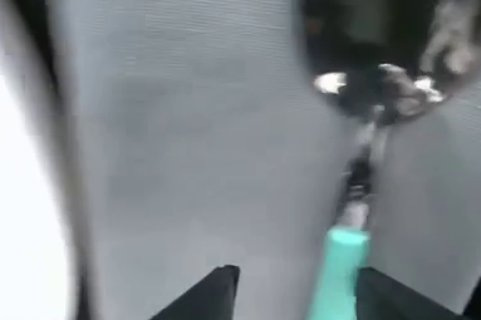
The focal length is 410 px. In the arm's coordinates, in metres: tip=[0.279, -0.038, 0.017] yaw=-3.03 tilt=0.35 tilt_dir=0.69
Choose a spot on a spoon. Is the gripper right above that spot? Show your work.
Spoon: pixel (348, 266)
Spot straight below the gripper: (315, 250)
Gap right in the picture ≈ 0.010 m
Gap up in the picture ≈ 0.004 m
Picture right, in the arm's axes = (cos(yaw), sin(yaw)) = (cos(-3.03), sin(-3.03)) = (-0.994, -0.111)
Picture up, in the arm's axes = (-sin(yaw), cos(yaw)) = (0.111, -0.994)
Move = gap right · picture right + gap up · picture up = 0.010 · (-0.994, -0.111) + 0.004 · (0.111, -0.994) = (-0.009, -0.005) m
New position = tip + move = (0.279, -0.038) + (-0.009, -0.005) = (0.270, -0.043) m
Length of the move = √((-0.009)² + (-0.005)²) = 0.010 m
Lined up (within 0.02 m)? 0.010 < 0.02, so yes
